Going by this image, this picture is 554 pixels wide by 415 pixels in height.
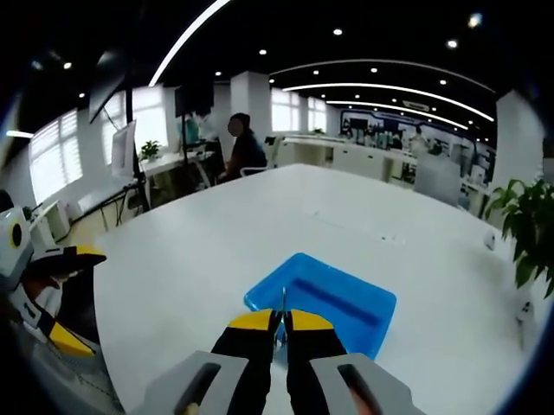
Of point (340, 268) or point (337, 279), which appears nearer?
point (337, 279)

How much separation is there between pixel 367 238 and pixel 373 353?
1.024 ft

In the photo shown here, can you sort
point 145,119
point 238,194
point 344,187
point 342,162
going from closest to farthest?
point 238,194 → point 344,187 → point 342,162 → point 145,119

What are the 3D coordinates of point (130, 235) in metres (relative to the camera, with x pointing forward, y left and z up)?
(0.416, 0.450, -0.045)

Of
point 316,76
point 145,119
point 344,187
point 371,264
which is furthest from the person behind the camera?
point 316,76

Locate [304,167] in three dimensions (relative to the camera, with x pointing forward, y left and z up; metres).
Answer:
(1.048, -0.147, 0.316)

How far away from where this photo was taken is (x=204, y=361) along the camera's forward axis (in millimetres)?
46

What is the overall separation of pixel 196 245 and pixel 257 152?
1.597 m

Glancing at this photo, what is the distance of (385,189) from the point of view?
2.399ft

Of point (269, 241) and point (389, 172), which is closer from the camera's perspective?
point (269, 241)

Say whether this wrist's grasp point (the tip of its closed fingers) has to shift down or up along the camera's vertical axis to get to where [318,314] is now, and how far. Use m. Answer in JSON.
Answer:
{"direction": "down", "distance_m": 0.073}

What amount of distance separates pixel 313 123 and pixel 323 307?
6.222 metres

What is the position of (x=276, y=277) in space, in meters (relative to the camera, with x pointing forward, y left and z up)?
(0.251, 0.004, -0.080)

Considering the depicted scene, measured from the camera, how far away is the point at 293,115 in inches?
198.46

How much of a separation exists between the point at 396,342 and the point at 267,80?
4412mm

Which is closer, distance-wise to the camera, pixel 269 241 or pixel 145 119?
pixel 269 241

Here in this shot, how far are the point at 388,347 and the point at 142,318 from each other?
0.374 meters

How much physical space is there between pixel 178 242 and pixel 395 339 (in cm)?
47.8

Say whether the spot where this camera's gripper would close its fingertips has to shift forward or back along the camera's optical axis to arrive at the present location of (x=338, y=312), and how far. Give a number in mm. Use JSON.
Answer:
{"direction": "forward", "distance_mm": 109}

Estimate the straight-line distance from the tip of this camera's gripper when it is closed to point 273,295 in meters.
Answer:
0.139

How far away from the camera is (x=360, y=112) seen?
15.312 feet

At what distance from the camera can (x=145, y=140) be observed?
9.754ft

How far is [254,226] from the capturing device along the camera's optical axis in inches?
18.19

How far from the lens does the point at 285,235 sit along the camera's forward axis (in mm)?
424

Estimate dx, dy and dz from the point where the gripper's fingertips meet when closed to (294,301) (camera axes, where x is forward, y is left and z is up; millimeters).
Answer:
(133, -19, -61)

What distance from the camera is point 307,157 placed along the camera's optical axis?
10.562 ft

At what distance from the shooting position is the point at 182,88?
115.9cm
